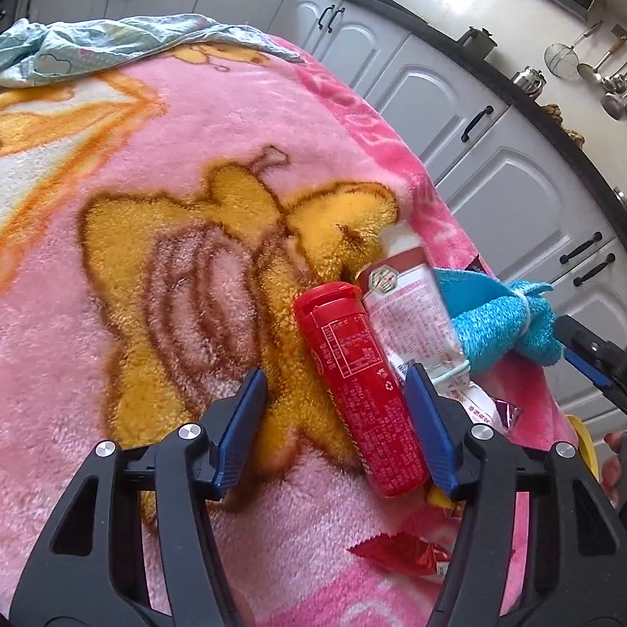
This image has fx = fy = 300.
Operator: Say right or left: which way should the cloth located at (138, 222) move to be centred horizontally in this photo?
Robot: Right
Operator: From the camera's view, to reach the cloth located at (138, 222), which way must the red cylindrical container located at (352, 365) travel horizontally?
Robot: Left
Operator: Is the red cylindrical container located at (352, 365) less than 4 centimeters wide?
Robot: Yes
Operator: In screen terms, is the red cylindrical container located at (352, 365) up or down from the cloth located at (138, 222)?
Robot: Down
